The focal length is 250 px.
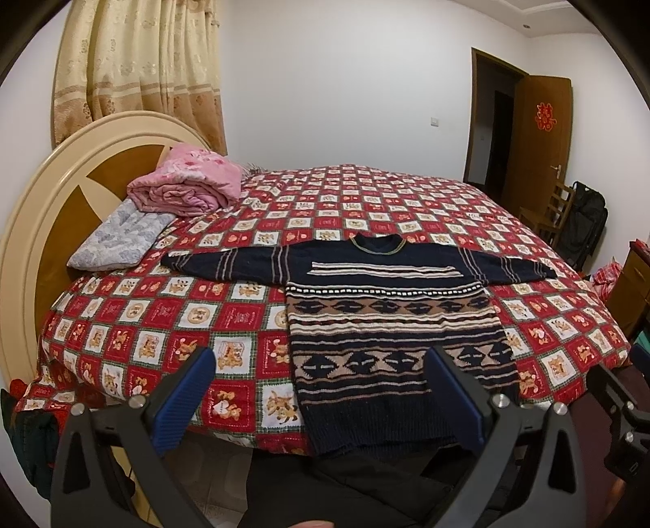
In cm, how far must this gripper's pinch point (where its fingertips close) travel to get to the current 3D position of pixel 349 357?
29.2

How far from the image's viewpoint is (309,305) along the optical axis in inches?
19.49

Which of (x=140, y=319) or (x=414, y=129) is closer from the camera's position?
(x=140, y=319)

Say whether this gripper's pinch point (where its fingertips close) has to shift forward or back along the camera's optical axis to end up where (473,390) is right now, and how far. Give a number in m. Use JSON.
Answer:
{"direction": "back", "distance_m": 0.059}

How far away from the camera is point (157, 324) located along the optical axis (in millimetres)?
457

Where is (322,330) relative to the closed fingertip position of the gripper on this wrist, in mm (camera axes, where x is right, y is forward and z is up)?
(9, 311, -62)

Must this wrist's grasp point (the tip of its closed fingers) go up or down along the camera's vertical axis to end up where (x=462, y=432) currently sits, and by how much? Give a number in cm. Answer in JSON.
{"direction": "down", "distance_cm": 2.3}

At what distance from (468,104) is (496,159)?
2079 mm

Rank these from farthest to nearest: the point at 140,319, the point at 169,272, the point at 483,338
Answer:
the point at 169,272
the point at 140,319
the point at 483,338

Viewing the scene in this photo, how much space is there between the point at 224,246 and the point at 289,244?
0.675 ft

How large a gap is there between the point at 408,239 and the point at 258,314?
0.539m

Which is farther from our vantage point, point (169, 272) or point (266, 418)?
point (169, 272)

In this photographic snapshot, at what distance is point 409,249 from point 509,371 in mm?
442

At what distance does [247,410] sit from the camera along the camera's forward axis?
34.7 cm

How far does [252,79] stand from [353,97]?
94.3 centimetres

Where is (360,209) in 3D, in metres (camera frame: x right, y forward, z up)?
(0.172, 0.970, 0.273)

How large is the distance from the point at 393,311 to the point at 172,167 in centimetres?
108.8

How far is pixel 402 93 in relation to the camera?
1.813 meters

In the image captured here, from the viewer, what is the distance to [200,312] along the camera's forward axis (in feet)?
1.618

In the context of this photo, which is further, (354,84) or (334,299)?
(354,84)

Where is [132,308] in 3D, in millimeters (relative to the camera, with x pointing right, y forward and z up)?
(-460, 490, -78)

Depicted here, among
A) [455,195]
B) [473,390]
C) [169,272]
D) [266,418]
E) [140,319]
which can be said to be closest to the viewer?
[473,390]

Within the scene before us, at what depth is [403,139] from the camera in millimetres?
2090

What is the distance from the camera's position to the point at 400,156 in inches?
86.22

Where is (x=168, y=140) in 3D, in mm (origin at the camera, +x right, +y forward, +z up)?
(-843, 1059, 772)

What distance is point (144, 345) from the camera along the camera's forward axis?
41.6cm

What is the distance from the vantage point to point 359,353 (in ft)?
1.327
